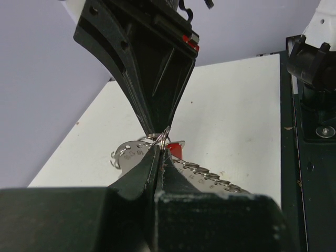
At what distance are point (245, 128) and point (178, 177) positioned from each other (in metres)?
0.421

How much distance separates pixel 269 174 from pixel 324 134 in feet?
0.424

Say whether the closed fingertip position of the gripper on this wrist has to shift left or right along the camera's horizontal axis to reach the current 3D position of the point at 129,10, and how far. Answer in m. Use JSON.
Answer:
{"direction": "left", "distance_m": 0.023}

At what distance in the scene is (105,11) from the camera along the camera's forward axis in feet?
0.488

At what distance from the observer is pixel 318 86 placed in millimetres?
358

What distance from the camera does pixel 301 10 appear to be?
0.571m

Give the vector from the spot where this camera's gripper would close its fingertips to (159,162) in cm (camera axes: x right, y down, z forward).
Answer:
(0.1, 0.1, -3.9)

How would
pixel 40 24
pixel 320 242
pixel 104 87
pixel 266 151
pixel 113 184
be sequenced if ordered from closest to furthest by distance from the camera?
pixel 113 184, pixel 320 242, pixel 266 151, pixel 40 24, pixel 104 87

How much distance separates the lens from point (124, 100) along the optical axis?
2.552 feet

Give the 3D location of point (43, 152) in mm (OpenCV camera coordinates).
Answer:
(-429, 84, 710)

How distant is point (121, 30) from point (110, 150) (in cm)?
49.5

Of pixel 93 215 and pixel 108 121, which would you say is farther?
pixel 108 121

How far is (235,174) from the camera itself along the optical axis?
40.8cm

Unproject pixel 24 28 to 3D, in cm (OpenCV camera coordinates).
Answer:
(-45.9, -32.4, 65.9)

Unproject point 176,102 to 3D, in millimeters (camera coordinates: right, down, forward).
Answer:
(8, -22, 184)

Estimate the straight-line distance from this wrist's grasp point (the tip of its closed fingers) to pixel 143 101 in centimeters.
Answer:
4.6

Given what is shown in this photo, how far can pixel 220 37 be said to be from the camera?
69.4 cm

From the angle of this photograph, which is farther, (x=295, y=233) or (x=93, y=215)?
(x=295, y=233)

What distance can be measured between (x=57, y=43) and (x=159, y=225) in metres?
0.895

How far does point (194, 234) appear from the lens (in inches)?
1.16

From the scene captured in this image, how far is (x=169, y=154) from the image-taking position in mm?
129

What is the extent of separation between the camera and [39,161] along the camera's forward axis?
0.697 metres

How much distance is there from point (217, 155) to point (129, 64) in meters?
0.341

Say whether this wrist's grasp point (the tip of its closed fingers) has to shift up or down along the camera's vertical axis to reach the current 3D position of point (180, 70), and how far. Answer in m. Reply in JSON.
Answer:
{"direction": "up", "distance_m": 0.069}

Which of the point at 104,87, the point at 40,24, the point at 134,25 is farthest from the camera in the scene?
the point at 104,87

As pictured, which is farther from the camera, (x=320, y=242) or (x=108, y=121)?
(x=108, y=121)

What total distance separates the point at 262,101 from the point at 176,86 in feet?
1.304
